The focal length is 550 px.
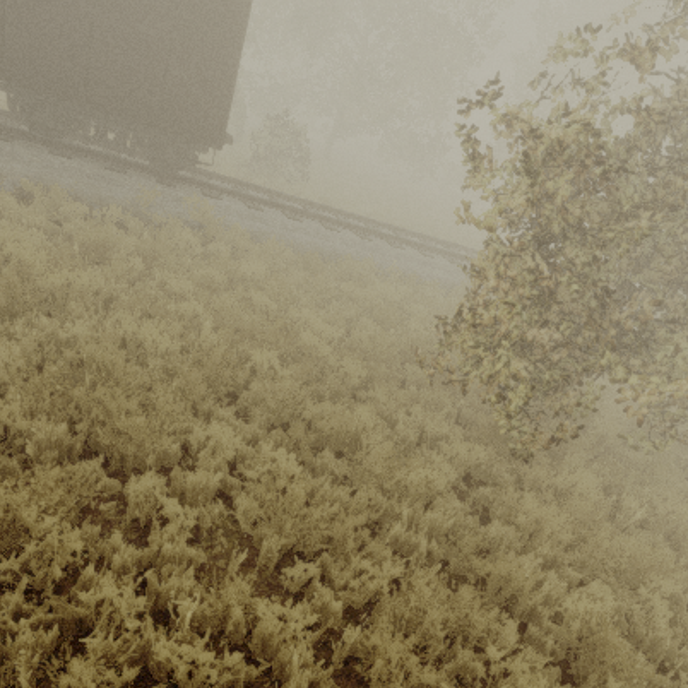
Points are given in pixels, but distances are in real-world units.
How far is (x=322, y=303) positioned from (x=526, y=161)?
17.0 feet

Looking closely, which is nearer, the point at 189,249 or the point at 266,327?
the point at 266,327

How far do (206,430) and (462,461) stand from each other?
3.11 meters

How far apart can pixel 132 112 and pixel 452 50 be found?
1900 centimetres

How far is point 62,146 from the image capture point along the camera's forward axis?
12.6 meters

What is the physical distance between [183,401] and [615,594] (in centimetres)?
515

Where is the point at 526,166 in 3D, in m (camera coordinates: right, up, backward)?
(1.91, 1.79, -5.93)

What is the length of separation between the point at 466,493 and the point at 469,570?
154cm

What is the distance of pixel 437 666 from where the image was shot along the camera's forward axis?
4164 millimetres

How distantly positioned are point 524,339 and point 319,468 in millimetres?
3257

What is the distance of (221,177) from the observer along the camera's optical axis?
15.4 m

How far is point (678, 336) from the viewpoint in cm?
705

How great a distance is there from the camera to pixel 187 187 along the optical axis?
539 inches

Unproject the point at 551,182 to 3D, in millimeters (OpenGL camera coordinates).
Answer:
(2347, 1760, -6347)

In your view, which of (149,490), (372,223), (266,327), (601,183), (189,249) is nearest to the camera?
(149,490)

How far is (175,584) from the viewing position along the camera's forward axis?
12.6ft

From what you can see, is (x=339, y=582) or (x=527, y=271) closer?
(x=339, y=582)

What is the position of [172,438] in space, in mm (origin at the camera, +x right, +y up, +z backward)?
(-1684, -969, -5400)

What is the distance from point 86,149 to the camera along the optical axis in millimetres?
12694

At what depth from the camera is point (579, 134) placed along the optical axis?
608 cm

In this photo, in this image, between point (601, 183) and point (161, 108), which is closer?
point (601, 183)

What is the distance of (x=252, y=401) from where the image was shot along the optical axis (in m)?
6.80

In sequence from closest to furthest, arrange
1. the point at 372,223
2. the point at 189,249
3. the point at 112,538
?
1. the point at 112,538
2. the point at 189,249
3. the point at 372,223
